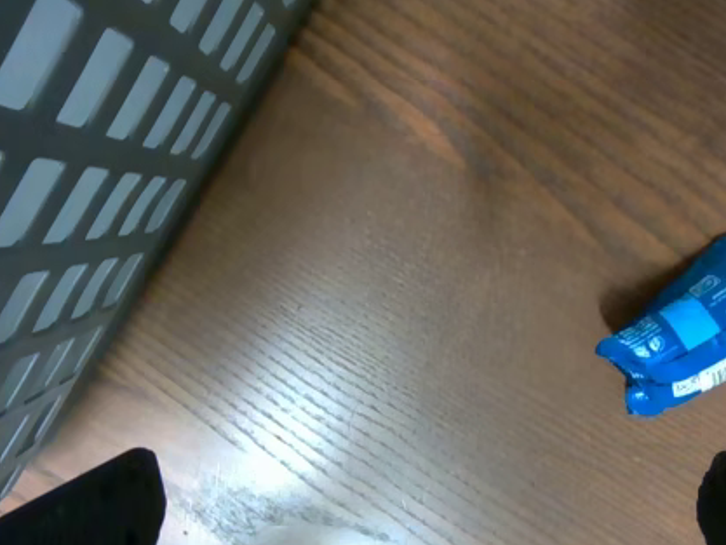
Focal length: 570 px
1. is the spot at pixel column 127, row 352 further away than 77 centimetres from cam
nope
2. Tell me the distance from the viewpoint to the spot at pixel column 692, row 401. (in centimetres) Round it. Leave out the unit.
27
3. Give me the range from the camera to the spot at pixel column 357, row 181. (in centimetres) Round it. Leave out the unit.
29
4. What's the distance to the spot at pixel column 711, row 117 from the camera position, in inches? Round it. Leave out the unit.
10
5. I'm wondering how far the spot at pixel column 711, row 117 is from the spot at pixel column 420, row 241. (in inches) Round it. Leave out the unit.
6
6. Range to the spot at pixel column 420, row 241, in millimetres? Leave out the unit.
283
